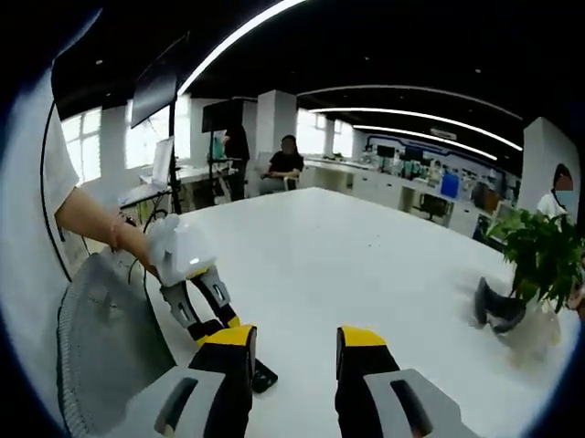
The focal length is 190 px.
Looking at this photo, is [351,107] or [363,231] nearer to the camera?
[363,231]

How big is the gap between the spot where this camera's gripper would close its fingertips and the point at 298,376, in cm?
16.6

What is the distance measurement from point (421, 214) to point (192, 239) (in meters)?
3.660

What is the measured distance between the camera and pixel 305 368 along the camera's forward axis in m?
0.227

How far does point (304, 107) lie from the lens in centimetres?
404.4

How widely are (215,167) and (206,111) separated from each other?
0.684 meters

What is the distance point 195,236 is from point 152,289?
27.2 centimetres

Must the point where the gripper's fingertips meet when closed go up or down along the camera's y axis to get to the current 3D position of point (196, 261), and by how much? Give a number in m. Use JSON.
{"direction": "up", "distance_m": 0.027}

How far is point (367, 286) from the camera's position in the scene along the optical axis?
39.9cm

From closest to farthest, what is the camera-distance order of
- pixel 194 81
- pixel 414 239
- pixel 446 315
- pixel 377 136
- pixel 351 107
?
pixel 446 315 < pixel 414 239 < pixel 194 81 < pixel 351 107 < pixel 377 136

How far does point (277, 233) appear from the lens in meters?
0.626

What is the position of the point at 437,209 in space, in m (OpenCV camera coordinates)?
(2.480, -0.424, 2.657)

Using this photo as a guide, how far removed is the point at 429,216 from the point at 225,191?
332.2 cm

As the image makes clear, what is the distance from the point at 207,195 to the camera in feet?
6.944

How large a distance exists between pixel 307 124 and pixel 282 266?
4730 mm

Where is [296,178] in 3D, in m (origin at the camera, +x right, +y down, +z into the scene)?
(0.034, -0.697, 2.357)

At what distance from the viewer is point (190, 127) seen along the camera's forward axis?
297.2 cm

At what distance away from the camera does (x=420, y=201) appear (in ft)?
9.382

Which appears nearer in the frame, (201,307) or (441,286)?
(201,307)

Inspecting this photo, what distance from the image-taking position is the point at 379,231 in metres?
0.697

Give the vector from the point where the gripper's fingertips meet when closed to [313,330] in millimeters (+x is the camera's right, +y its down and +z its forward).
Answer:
(22, 107, 166)

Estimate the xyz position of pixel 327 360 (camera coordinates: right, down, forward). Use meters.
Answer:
(0.050, 0.188, 0.239)

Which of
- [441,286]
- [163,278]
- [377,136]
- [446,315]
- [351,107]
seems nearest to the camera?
[163,278]

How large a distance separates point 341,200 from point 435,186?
2.558 metres

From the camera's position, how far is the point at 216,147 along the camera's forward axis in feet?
5.612

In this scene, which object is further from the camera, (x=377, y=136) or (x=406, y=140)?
(x=377, y=136)

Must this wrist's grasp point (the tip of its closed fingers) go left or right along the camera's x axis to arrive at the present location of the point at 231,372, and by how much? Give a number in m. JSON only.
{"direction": "left", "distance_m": 0.036}
